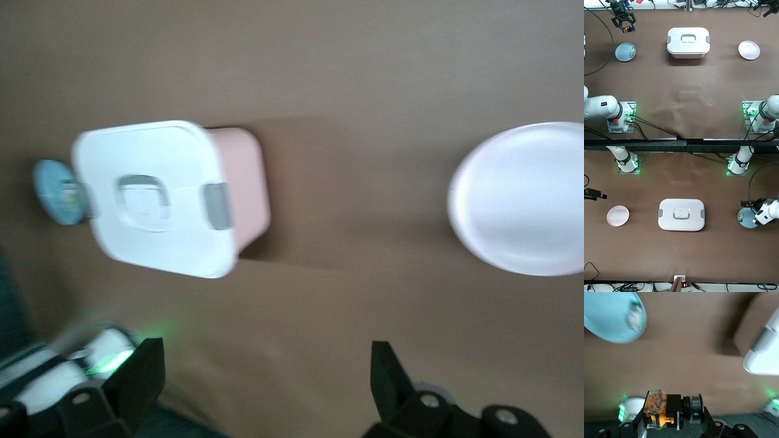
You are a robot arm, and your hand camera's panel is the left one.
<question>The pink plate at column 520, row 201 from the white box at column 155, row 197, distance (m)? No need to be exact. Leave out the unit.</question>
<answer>0.51</answer>
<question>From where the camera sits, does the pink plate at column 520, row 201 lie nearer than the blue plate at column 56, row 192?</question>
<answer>Yep</answer>
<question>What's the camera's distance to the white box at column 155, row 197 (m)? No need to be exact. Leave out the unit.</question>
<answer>0.54</answer>
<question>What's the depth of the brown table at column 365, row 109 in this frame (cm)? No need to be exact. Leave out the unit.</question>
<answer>49</answer>
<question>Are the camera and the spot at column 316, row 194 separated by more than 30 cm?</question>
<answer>Yep</answer>
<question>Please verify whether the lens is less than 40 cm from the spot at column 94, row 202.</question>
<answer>Nope</answer>
